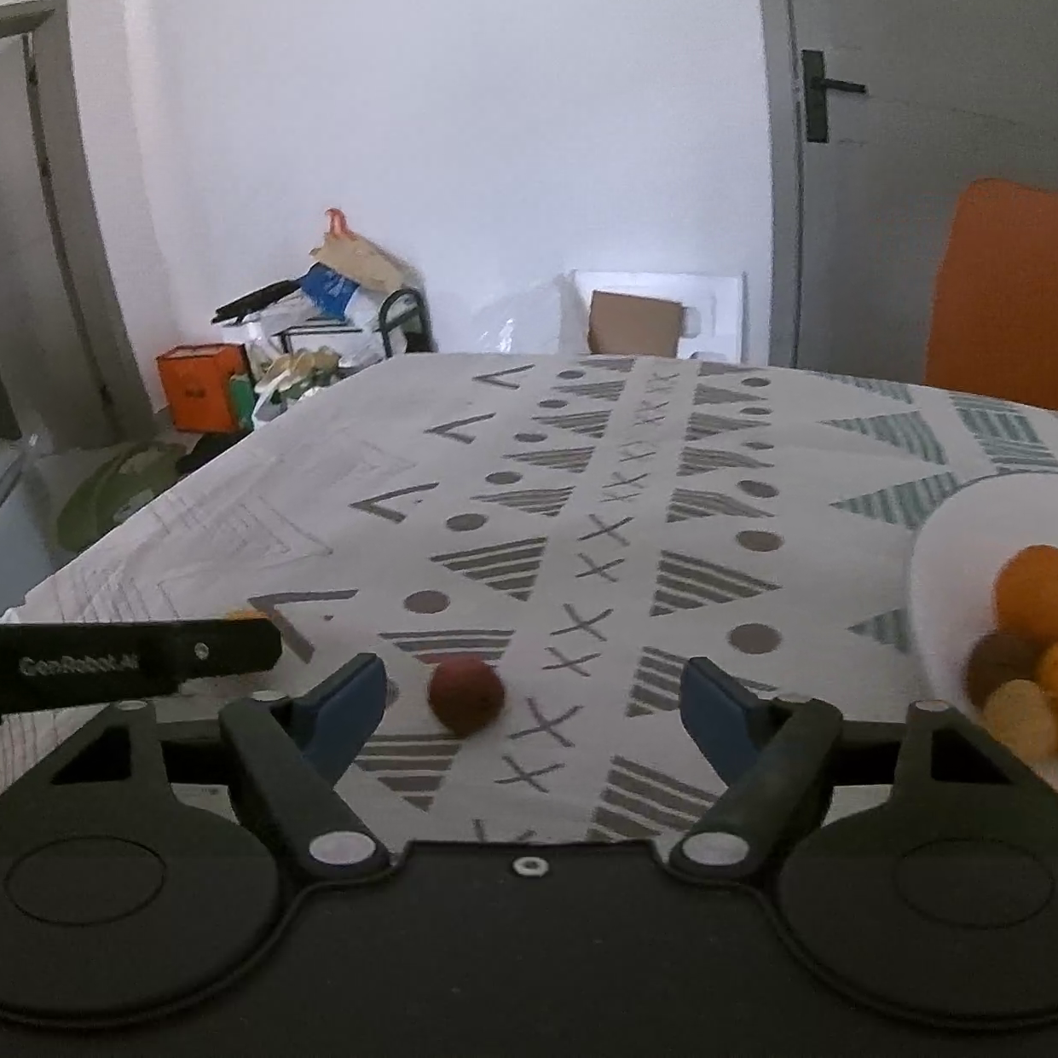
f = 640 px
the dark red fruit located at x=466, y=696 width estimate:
0.024 m
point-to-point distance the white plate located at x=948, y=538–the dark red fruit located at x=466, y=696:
0.177 m
